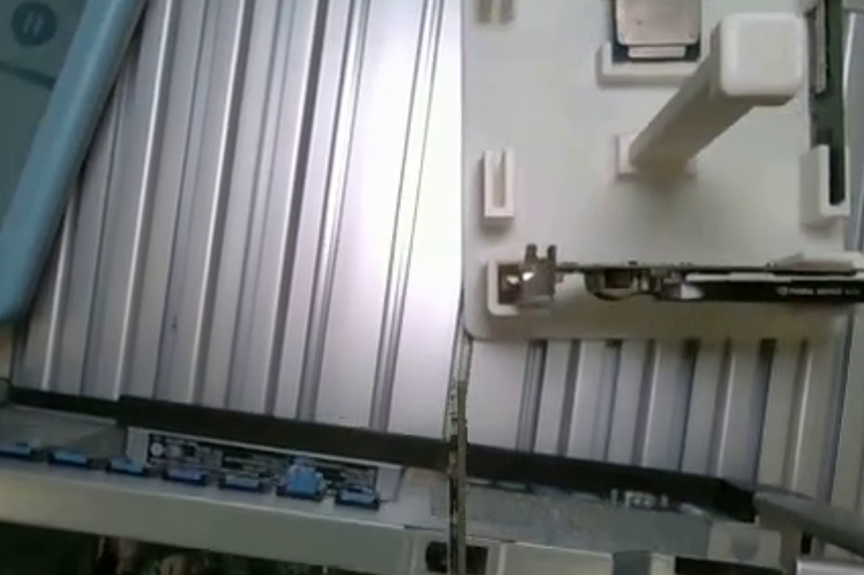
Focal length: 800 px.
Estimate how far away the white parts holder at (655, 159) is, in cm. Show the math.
Real size ~ 18.3 cm
Opposite edges: (464, 137), (814, 132)
Apparent size = sqrt((814 - 464)**2 + (137 - 132)**2) = 350 px
Depth = focal length * real size / apparent size = 800 * 18.3 / 350 = 41.8 cm
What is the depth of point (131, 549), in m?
0.399
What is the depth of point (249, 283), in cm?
43.0
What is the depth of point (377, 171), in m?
0.430
